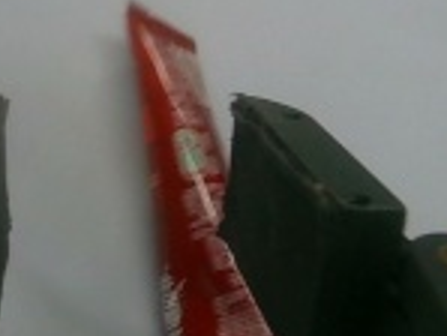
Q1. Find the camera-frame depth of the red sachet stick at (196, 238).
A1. 146 millimetres.

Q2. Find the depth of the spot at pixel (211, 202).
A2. 151 millimetres.

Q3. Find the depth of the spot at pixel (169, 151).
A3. 156 millimetres.

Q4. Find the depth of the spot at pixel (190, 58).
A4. 178 millimetres.

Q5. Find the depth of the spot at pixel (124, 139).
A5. 168 millimetres.

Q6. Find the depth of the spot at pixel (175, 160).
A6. 154 millimetres.

